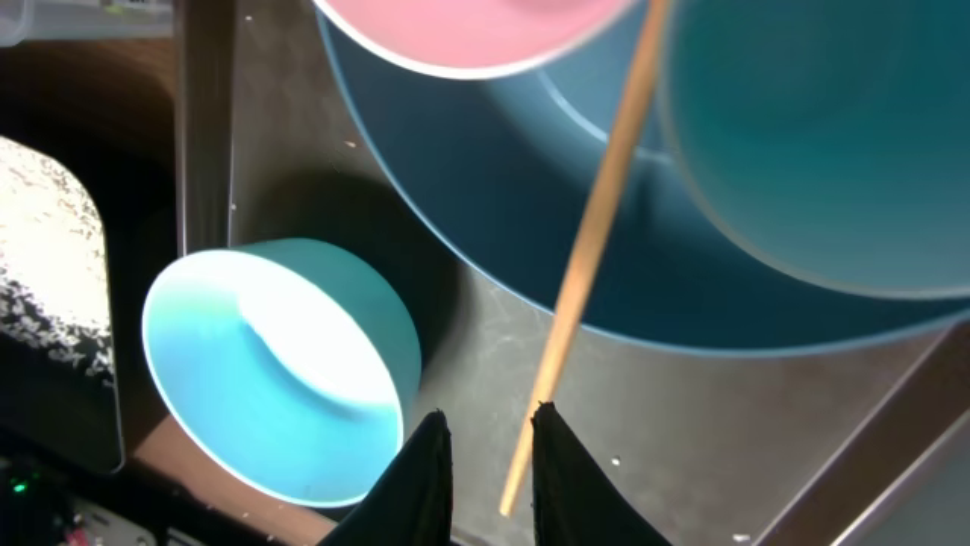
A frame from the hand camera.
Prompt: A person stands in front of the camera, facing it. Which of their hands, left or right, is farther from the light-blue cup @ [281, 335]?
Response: left

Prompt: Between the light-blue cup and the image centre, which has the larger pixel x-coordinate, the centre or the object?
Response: the centre

